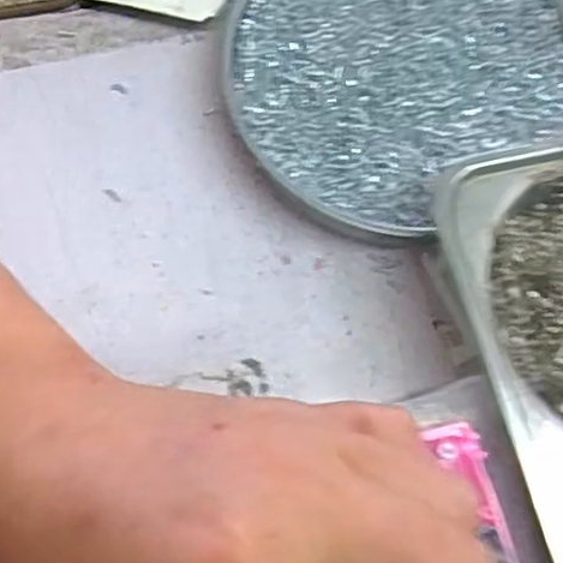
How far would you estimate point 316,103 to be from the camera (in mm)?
315

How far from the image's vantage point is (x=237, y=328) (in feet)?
0.97

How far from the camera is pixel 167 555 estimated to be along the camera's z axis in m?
0.17

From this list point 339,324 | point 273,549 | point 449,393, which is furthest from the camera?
point 339,324

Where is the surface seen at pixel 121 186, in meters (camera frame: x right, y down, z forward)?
(-0.061, -0.036, 0.310)

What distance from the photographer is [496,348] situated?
0.860 feet

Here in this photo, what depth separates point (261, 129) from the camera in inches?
12.11

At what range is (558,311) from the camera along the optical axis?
0.26 m

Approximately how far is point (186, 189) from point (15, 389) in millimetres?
129

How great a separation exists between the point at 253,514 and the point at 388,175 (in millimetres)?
166

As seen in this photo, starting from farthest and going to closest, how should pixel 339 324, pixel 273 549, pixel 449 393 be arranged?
pixel 339 324, pixel 449 393, pixel 273 549

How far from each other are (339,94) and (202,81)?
0.06 m

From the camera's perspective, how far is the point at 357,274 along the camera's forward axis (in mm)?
307

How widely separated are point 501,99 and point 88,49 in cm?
16.6

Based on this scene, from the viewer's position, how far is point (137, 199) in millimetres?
310

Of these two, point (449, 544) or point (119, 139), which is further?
point (119, 139)

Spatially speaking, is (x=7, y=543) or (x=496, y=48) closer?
(x=7, y=543)

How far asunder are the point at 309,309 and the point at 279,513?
0.441ft

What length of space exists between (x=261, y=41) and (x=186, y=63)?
35mm

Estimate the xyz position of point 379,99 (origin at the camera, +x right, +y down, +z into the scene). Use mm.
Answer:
(39, -72, 320)

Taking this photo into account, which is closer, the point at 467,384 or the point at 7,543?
the point at 7,543

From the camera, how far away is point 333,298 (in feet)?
1.00

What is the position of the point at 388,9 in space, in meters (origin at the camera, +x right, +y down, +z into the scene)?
(0.043, -0.110, 0.326)
